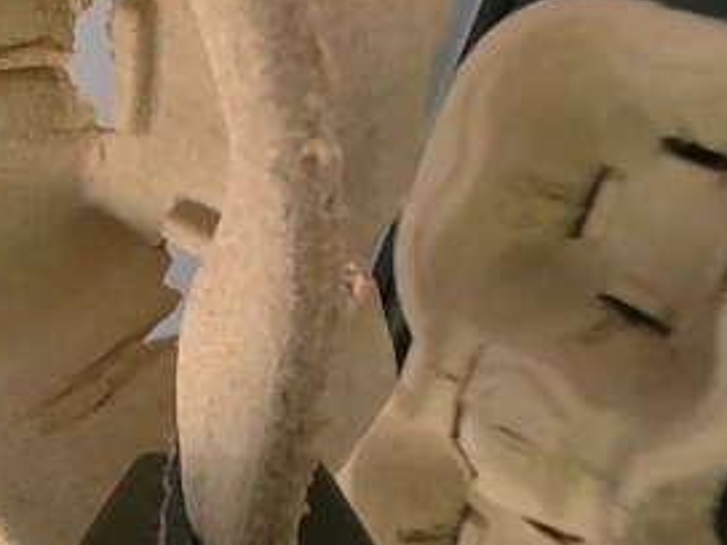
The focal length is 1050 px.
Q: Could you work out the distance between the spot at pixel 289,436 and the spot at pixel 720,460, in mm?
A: About 198 mm
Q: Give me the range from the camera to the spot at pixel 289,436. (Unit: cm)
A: About 7.4 cm
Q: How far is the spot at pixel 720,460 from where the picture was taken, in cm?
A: About 25.2 cm
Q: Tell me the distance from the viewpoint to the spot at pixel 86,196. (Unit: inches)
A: About 6.0 in
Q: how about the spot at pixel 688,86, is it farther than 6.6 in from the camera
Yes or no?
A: Yes
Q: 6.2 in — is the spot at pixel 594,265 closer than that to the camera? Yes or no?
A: No
